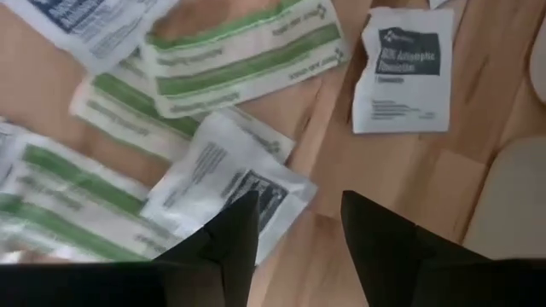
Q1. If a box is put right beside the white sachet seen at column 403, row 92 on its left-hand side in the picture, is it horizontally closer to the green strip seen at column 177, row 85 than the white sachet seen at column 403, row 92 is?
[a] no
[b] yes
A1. b

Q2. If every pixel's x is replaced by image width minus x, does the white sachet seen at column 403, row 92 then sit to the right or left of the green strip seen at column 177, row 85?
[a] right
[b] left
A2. b

